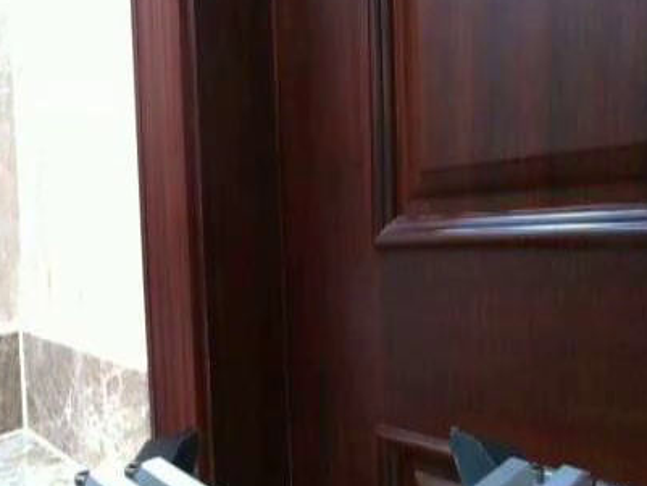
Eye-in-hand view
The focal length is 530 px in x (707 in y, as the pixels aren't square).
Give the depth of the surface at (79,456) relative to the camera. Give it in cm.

61.5 cm.

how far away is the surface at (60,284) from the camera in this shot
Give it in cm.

67.3 cm.

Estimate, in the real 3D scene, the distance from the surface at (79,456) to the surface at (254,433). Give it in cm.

26.1 cm.

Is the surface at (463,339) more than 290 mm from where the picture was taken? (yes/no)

Yes.

